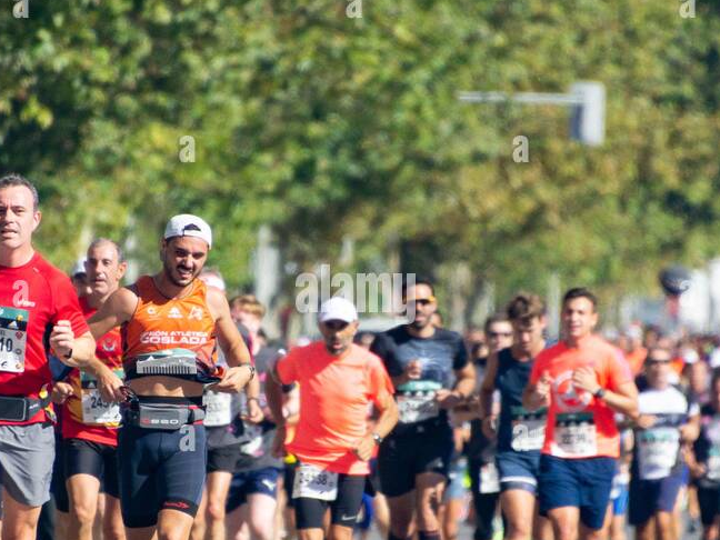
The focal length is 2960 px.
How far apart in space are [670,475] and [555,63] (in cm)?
2589

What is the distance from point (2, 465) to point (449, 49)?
84.0ft

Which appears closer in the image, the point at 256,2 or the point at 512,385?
the point at 512,385

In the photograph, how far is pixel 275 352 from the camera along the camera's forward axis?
18164 millimetres

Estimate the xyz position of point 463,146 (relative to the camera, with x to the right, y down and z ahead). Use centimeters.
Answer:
(144, -172, 4119)

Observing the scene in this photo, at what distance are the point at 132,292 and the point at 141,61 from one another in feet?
54.8

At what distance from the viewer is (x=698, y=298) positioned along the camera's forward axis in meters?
74.1

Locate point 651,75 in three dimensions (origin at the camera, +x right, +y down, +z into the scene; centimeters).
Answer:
(465, -311, 4732)

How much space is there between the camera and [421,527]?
15915mm

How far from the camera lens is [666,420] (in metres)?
19.1

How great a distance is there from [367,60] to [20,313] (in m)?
21.8

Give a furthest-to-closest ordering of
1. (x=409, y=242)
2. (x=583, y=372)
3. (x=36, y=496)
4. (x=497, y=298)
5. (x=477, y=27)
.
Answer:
(x=497, y=298) > (x=409, y=242) > (x=477, y=27) > (x=583, y=372) > (x=36, y=496)

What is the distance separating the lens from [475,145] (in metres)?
41.5

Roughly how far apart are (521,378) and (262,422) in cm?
171

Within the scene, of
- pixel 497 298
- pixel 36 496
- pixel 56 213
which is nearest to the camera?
pixel 36 496

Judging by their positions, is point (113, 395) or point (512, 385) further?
point (512, 385)

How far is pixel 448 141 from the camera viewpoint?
40.6 metres

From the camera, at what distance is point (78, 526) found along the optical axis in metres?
12.5

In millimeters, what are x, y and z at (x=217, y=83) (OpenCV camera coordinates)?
(-1446, -1885, 30041)

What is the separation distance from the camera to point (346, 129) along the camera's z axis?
123 ft

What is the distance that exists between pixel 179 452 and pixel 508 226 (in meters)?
37.1

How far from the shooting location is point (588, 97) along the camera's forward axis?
130 ft

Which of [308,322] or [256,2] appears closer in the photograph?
[256,2]
